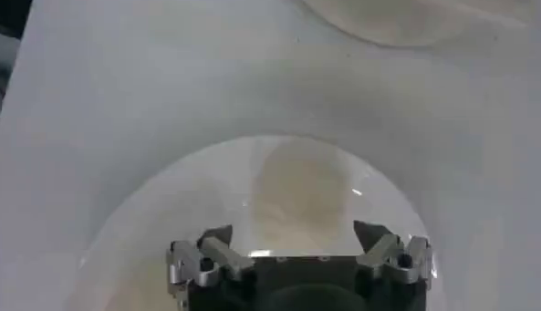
Input: Is point (244, 57) out past 17 cm from the camera?
Output: Yes.
Input: does point (229, 120) sit closer to the lens than point (97, 239) does
Output: No.
Input: Where along the depth axis is point (131, 165), counting from the camera (centimeters)? No need to be exact. Reply in plain English.
Output: It's about 25 cm away.
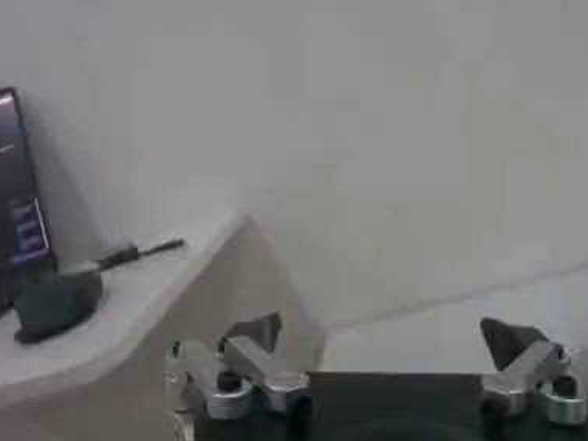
Input: Is point (178, 208) out past 30 cm from the camera?
Output: Yes.
Input: does point (93, 426) sit closer to the lens than point (47, 372) does
Output: No.
Input: Where along the depth axis is point (536, 285), counting from the camera (centimeters)? No need to be exact. Reply in plain English.
Output: It's about 63 cm away.
